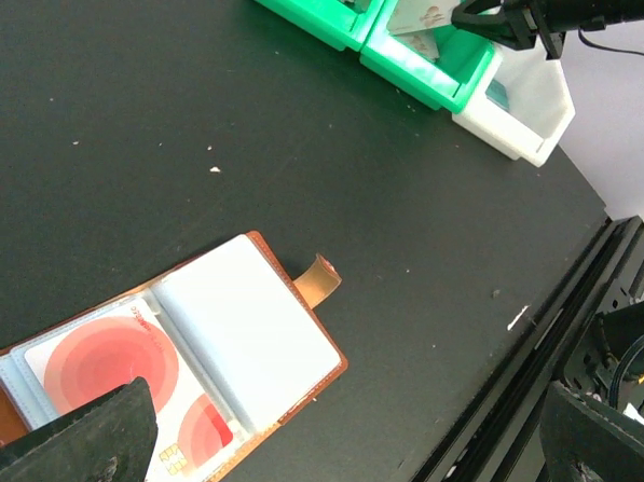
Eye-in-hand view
Input: To look directly at the round red blot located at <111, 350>, should a person sharing the camera's viewpoint turn right or left?
Output: left
Input: Should a stitched panorama frame go on the right or left edge to reveal more space on the round red blot's side of the gripper?
Output: left
Input: The white bin located at <525, 132> sits toward which compass direction, west or east, if this photo was taken with the camera level and looking south?
Output: west
